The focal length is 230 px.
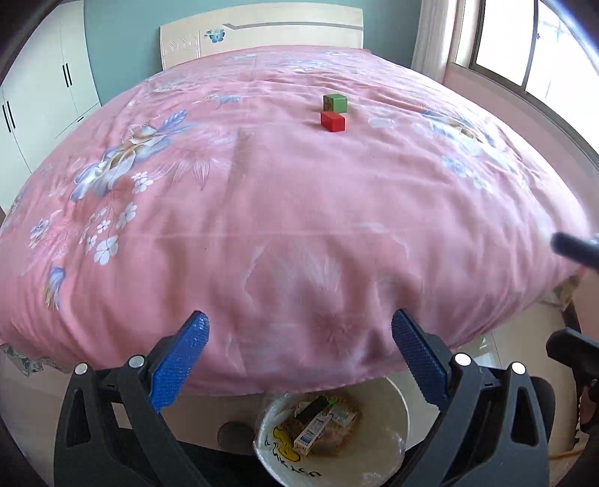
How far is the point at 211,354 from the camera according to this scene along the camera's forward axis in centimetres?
14.4

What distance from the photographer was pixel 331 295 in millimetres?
153

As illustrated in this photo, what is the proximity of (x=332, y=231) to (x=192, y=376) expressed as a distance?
0.160m

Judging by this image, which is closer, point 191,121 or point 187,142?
point 187,142

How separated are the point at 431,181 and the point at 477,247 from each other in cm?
8.2

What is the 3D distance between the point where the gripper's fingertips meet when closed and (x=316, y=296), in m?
0.024

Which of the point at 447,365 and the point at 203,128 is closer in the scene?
the point at 447,365

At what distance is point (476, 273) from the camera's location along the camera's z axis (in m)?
0.164

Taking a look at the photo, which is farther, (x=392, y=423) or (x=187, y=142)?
(x=392, y=423)

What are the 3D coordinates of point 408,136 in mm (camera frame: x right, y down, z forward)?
(149, -158, 268)

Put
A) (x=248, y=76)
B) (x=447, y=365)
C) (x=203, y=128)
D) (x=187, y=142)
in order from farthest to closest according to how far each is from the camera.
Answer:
(x=248, y=76) → (x=203, y=128) → (x=187, y=142) → (x=447, y=365)

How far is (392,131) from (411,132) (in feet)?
0.104

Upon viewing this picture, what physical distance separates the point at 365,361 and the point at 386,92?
538 millimetres

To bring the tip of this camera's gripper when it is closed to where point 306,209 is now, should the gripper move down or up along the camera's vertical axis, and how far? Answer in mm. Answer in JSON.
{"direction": "up", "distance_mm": 65}

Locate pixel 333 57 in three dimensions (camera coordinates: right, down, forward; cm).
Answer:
(17.5, -105.9, 92.7)

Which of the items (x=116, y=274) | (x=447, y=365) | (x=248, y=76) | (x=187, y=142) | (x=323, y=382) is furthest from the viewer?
(x=248, y=76)

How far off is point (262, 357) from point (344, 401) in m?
0.485

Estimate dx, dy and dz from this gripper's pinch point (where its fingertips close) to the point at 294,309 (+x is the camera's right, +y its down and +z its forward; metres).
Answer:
(-0.005, 0.006, 0.020)

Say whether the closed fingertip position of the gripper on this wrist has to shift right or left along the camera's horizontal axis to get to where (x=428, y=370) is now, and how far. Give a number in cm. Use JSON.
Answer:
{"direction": "right", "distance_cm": 4.9}

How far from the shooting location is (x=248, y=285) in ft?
0.489

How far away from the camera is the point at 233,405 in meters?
0.522

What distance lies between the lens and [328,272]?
154 mm

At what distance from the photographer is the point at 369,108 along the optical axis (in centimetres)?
34.0

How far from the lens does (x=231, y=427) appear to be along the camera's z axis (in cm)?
44.6

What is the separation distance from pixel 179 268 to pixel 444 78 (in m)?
2.229

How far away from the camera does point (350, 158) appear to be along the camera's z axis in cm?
22.2

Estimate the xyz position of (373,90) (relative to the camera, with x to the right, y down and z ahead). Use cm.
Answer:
(16.9, -37.4, 42.6)
